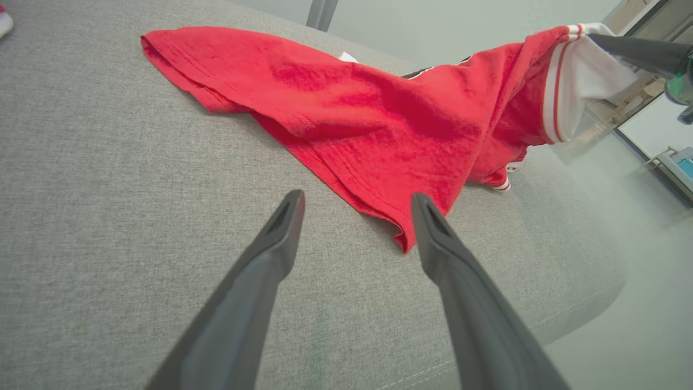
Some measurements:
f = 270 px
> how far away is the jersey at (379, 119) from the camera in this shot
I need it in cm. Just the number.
22.6
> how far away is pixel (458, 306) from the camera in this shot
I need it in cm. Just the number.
6.4
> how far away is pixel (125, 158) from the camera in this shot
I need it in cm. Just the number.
15.6
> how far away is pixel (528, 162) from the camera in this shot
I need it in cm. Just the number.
42.7
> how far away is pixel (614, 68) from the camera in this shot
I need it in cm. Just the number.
22.7
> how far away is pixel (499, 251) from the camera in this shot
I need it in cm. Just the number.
26.5
